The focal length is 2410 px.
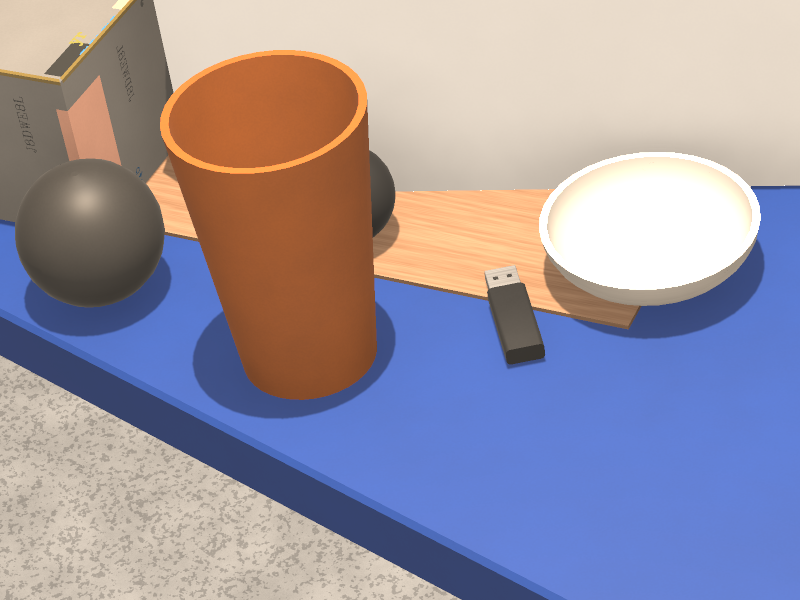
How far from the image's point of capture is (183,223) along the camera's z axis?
3.158ft

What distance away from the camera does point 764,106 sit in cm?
91.2

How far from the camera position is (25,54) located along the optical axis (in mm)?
927

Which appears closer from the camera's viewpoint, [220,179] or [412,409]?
[220,179]

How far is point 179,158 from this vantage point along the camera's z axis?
2.655 feet

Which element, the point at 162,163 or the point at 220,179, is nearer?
the point at 220,179

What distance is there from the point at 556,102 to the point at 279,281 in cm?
15.2

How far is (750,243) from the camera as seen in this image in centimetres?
87.6

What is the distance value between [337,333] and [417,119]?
11.8cm

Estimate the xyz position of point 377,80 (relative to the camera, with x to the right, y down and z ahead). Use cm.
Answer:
(-0.9, -8.4, 92.8)

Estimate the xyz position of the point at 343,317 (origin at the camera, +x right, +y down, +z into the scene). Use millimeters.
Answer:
(-20, 6, 855)

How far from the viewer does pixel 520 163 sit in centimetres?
94.5

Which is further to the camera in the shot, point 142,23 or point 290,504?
point 142,23

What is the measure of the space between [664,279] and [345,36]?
15.2 centimetres

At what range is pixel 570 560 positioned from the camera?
0.800 metres

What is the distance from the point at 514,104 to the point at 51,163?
0.182 m

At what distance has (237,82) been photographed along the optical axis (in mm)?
853
